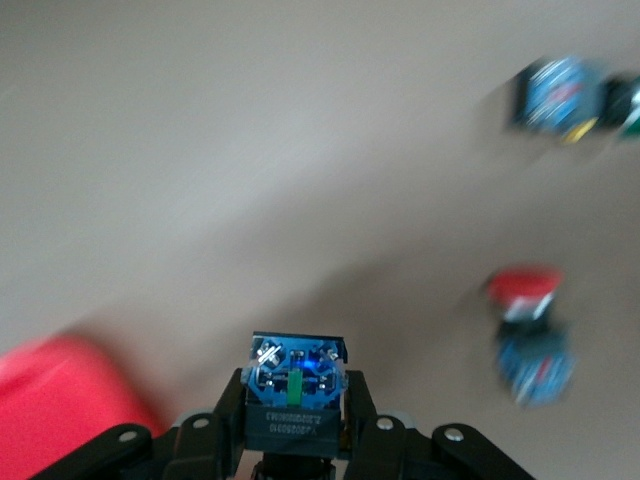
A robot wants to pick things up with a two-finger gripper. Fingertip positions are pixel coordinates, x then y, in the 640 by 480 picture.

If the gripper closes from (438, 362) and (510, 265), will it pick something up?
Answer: No

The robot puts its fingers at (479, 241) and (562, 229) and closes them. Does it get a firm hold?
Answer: No

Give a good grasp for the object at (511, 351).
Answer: [[485, 334], [565, 323]]

